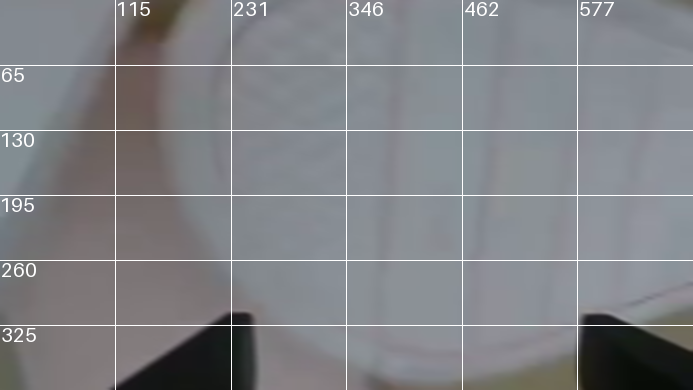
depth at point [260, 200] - 0.146 metres
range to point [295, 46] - 0.141 metres
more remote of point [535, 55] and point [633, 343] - point [535, 55]
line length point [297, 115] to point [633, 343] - 0.081 metres
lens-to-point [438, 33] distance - 0.150 metres
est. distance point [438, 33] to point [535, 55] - 0.026 metres
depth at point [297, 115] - 0.145 metres
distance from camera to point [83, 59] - 0.132 metres
